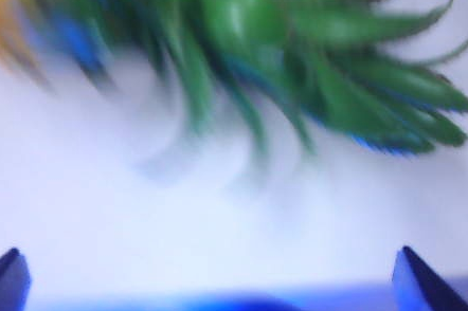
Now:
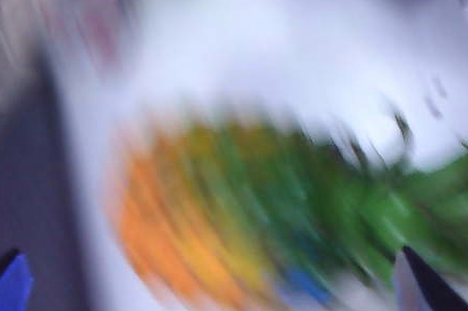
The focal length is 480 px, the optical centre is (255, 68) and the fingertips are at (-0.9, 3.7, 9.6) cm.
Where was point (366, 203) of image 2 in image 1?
out of view
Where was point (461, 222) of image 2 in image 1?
[313, 43]
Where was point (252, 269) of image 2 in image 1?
out of view
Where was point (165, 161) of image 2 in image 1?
out of view
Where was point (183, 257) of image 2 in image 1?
out of view
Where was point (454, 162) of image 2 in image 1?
out of view
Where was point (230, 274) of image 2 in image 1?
out of view
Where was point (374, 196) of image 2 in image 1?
out of view
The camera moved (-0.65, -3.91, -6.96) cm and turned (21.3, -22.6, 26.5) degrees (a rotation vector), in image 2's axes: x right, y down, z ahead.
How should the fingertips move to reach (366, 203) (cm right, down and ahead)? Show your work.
Same point in image 1: out of view, so can't triangulate
Estimated depth ≈ 20.4 cm
Right of the camera = (x - centre x) · depth / focal length = (366 - 255) · 20.4 / 480 = 4.7 cm
Down from the camera = (y - centre y) · depth / focal length = (203 - 68) · 20.4 / 480 = 5.7 cm
Offset = (right, down, depth) - fingertips = (4.7, 5.7, 20.4) - (-0.9, 3.7, 9.6) = (5.6, 2.0, 10.8) cm
Is that point where the fingertips would close? no
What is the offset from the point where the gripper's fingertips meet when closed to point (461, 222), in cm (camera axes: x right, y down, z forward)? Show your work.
Same point in image 1: (313, 43)
Lens distortion: small
Corrected for the turn = (313, 43) rotated by (-21.3, 22.6, -26.5) degrees = (552, 153)
Shift in x = 552 - 461 = 91 px
Pixels from centre = 552 - 255 = 297 px
Depth = (focal length · move right - pixels from centre · move ahead) / shift = (480 · (-0.65) - 297 · (-6.96)) / 91 = (-312 - (-2067.12)) / 91 = 1755.12 / 91 = 19.3 cm
Right of the camera = (x - centre x) · depth / focal length = (461 - 255) · 19.3 / 480 = 8.3 cm
Down from the camera = (y - centre y) · depth / focal length = (222 - 68) · 19.3 / 480 = 6.2 cm
Offset = (right, down, depth) - fingertips = (8.3, 6.2, 19.3) - (-0.9, 3.7, 9.6) = (9.2, 2.5, 9.7) cm
Is that point where the fingertips would close? no
